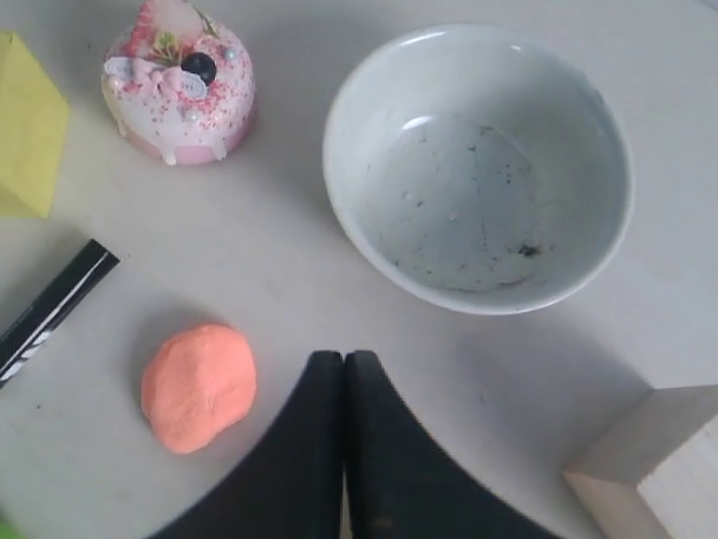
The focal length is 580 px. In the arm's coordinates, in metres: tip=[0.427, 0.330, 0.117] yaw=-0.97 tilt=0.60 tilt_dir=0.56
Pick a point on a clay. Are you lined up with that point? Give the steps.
Clay: pixel (200, 380)
Going straight down, the gripper lands at: (324, 386)
Error right in the image ≈ -0.053 m
Error up in the image ≈ 0.002 m
Image right, in the arm's axes = (cos(yaw), sin(yaw)) = (cos(-0.97), sin(-0.97)) = (0.565, -0.825)
Image up, in the arm's axes = (-sin(yaw), cos(yaw)) = (0.825, 0.565)
Move = error right × image right + error up × image up = -0.053 × (0.565, -0.825) + 0.002 × (0.825, 0.565) = (-0.028, 0.045) m
Goal = tip + move = (0.427, 0.330) + (-0.028, 0.045) = (0.399, 0.375) m
Length of the move = √((-0.028)² + 0.045²) = 0.053 m
Lined up (within 0.02 m)? 0.053 ≥ 0.02, so no
